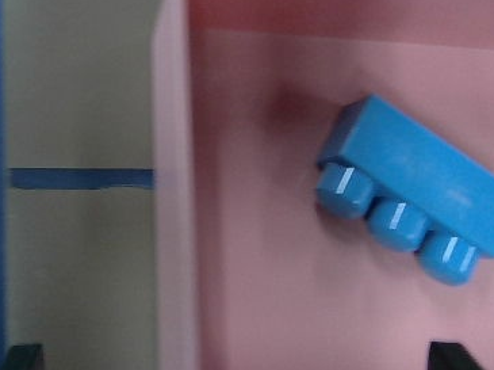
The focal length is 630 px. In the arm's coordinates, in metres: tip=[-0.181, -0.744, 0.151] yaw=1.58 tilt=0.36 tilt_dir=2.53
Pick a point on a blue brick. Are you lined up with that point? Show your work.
Blue brick: pixel (435, 199)
Where the gripper would land: (201, 327)
Error right in the picture ≈ 0.138 m
Error up in the picture ≈ 0.046 m
Picture right, in the arm's axes = (cos(yaw), sin(yaw)) = (cos(1.58), sin(1.58)) = (-0.009, 1.000)
Picture up, in the arm's axes = (-sin(yaw), cos(yaw)) = (-1.000, -0.009)
Move = error right × picture right + error up × picture up = 0.138 × (-0.009, 1.000) + 0.046 × (-1.000, -0.009) = (-0.047, 0.138) m
New position = tip + move = (-0.181, -0.744) + (-0.047, 0.138) = (-0.228, -0.606) m
Distance to move = √((-0.047)² + 0.138²) = 0.146 m
Lined up (within 0.02 m)? 0.146 ≥ 0.02, so no
